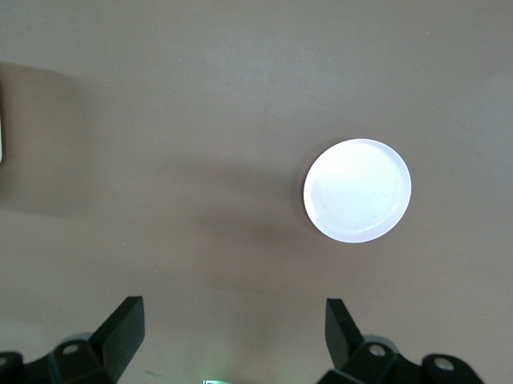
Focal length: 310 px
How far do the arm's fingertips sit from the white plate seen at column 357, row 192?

17.0 in

